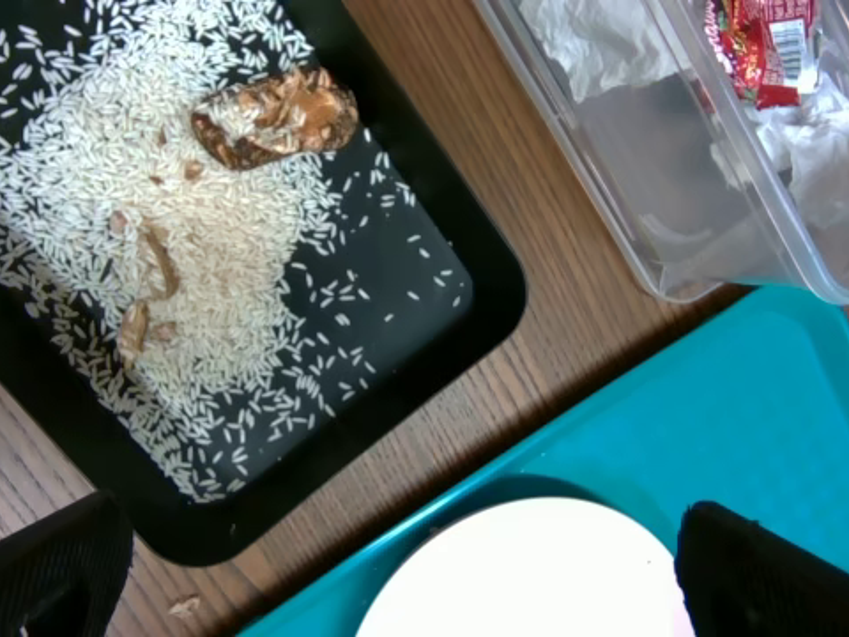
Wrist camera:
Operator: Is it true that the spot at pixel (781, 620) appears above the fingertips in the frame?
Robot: No.
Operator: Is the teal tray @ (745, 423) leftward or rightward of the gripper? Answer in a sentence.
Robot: Relative to my fingers, the teal tray @ (745, 423) is on my right.
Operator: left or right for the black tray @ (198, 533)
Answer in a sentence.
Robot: Relative to my fingers, the black tray @ (198, 533) is on my left.
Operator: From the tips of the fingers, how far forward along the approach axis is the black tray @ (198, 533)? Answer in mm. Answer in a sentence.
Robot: In the pointing direction, the distance still to close between the jaws and the black tray @ (198, 533) is 106 millimeters.
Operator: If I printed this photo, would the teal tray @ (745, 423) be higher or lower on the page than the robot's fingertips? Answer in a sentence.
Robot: The teal tray @ (745, 423) is higher in the photo.
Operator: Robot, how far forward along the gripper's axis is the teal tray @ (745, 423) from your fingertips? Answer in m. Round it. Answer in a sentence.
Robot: Projected onto the approach axis, the distance from the fingertips to the teal tray @ (745, 423) comes to 0.19 meters.
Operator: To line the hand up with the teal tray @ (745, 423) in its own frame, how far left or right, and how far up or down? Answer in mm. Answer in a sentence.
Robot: The gripper should go 189 millimeters to the right and 119 millimeters down.
